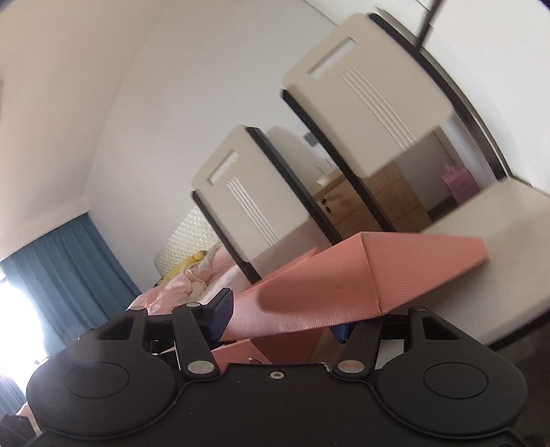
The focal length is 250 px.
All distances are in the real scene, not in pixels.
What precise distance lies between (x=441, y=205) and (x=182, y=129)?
1.859 m

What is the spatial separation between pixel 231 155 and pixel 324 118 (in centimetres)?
30.4

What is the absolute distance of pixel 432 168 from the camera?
121.4cm

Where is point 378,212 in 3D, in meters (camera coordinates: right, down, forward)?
(0.234, -0.041, 0.566)

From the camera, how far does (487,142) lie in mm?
389

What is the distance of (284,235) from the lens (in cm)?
72.4

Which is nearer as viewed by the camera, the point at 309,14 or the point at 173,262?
the point at 309,14

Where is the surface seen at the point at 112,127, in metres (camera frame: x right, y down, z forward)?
(-1.706, -1.058, 2.079)

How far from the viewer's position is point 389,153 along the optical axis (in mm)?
518

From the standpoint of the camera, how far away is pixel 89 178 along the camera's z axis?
2570mm

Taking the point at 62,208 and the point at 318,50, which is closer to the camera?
the point at 318,50

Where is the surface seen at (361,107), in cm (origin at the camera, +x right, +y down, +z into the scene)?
(18.7, -27.8, 51.3)

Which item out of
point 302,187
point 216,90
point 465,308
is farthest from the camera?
point 216,90

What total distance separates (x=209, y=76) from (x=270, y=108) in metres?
0.540

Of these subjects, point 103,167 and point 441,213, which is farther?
point 103,167

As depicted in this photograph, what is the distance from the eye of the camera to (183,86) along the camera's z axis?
1.617 metres

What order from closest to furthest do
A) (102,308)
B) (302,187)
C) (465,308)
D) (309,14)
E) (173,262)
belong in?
(465,308)
(302,187)
(309,14)
(173,262)
(102,308)

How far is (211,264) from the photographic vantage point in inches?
58.81

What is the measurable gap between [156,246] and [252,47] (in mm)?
2014

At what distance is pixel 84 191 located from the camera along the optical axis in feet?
8.883

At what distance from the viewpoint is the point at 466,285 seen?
280 mm

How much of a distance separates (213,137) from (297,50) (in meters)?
0.832

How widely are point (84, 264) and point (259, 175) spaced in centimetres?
309.2
